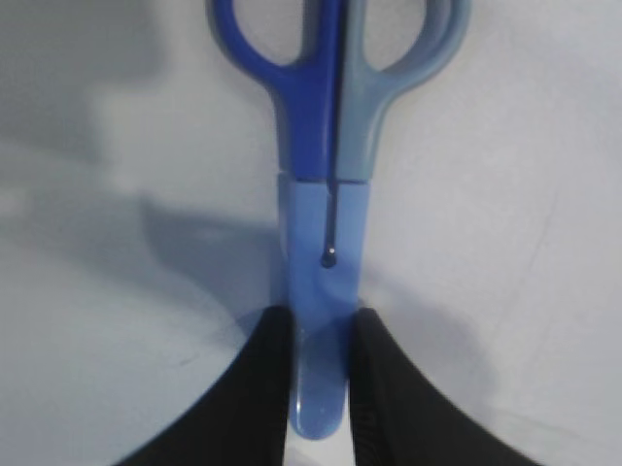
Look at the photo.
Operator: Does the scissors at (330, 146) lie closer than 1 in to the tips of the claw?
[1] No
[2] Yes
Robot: [1] No
